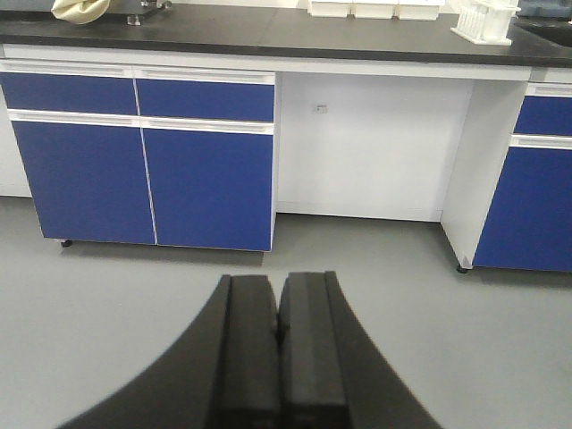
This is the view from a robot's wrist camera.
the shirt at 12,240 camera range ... not found
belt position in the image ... not visible
lens-to-rack at 484,20 distance ... 1.21m
depth at the surface at 345,103 ... 1.54m
